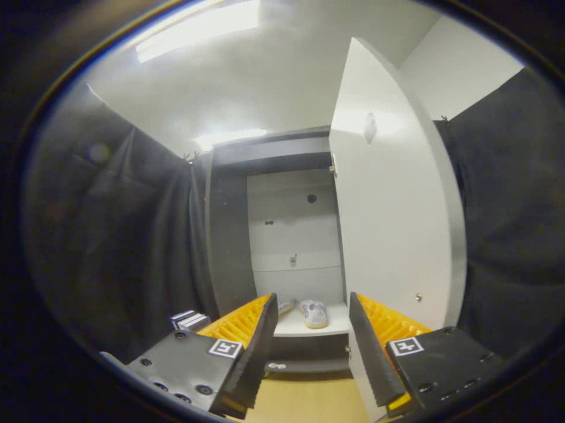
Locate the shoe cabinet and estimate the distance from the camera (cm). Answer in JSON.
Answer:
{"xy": [231, 235], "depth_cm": 58.6}

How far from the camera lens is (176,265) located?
3.050 feet

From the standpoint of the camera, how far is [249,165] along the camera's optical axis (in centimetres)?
56.5

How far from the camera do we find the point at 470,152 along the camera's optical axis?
22.89 inches

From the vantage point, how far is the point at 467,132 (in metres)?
0.573

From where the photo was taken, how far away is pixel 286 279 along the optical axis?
69.7 centimetres

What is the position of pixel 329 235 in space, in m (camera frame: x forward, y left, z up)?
(0.701, -0.173, -0.102)

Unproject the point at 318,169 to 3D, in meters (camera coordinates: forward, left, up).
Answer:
(0.755, -0.139, 0.197)

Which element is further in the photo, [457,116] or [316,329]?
[457,116]

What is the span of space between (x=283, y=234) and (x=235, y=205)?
0.225m

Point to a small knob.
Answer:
[418,297]

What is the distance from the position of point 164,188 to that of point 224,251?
0.704 metres

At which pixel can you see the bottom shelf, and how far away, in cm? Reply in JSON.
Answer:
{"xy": [336, 325], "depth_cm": 43.5}

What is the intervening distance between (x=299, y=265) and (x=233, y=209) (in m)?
0.337

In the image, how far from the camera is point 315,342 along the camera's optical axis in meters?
0.580

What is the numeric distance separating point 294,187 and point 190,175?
0.829 m

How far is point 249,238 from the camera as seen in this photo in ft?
2.422

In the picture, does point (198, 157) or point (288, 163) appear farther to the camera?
point (198, 157)

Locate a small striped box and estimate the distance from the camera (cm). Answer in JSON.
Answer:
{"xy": [189, 319], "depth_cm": 62.3}

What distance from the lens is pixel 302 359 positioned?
1.510 ft

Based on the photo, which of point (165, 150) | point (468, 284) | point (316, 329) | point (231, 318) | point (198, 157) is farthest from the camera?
point (198, 157)
